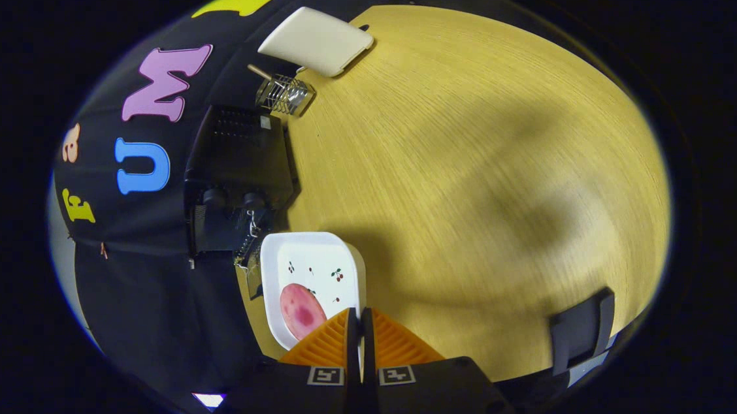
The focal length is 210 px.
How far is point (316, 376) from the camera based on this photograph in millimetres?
54

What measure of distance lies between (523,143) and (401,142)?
117 millimetres

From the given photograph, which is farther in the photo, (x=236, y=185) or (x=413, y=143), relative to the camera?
(x=236, y=185)

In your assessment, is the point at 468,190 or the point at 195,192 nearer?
the point at 468,190

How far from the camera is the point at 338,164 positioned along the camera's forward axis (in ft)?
0.913

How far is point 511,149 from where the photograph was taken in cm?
12.8

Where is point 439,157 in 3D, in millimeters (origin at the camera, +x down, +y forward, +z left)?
(-49, 174, -61)

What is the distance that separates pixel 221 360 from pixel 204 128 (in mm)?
1119

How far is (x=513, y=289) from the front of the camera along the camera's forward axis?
4.73 inches

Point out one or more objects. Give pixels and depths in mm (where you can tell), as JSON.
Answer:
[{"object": "wooden tabletop", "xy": [474, 175], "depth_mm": 151}, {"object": "small wire rack", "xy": [283, 95]}, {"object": "white board", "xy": [317, 40]}, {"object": "white square plate", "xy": [331, 254]}, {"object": "flat pink round slice", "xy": [301, 310]}, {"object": "black toaster oven", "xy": [236, 156], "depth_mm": 287}]

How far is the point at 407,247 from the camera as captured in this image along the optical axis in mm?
197

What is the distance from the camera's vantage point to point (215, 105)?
1.045 ft

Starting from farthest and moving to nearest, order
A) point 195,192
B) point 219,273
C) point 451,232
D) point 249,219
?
point 219,273 > point 249,219 > point 195,192 > point 451,232

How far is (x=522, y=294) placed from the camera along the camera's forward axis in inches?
4.49

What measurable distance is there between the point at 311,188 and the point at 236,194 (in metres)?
0.119

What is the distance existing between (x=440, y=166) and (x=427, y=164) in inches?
0.50

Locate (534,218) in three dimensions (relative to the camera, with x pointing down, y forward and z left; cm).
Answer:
(0.6, 11.5, -11.4)

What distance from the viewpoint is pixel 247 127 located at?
1.131ft
